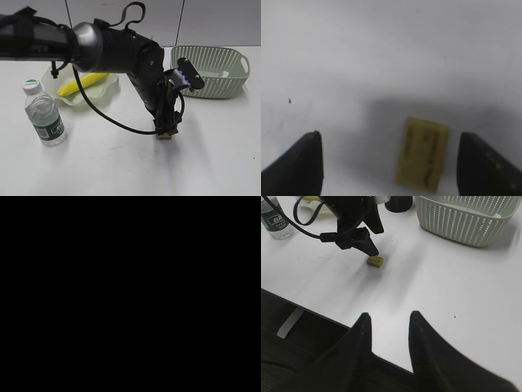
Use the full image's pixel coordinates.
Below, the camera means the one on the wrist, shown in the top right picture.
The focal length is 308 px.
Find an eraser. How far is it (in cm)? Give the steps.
Location: (422, 154)
Edges: (415, 189), (429, 120)
Apparent span = √((429 − 415)² + (189 − 120)²) = 70 px
Actual span ≈ 3.5 cm
Distance from the camera = focal length × actual span / apparent span = 308 × 3.5 / 70 = 15.4 cm
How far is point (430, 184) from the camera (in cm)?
15.4
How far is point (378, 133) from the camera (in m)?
0.17
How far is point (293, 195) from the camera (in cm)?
8.9
